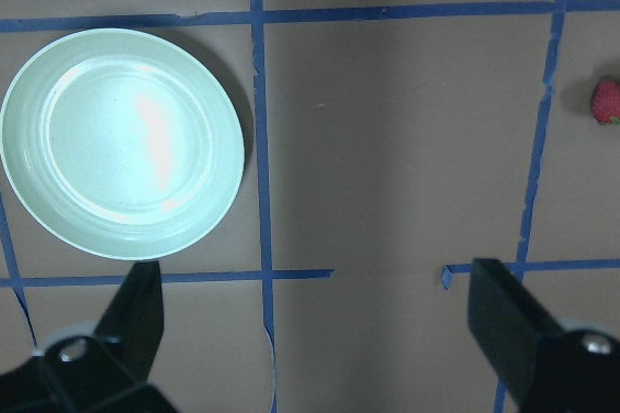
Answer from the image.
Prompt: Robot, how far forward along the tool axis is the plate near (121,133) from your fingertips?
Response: 0.27m.

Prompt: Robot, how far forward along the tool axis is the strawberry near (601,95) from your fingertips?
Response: 0.27m.

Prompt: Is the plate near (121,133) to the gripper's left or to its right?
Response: Left.

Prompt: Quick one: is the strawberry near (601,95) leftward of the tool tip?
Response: No.

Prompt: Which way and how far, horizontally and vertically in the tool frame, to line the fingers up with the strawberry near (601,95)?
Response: 0.24m to the right; 0.03m up.

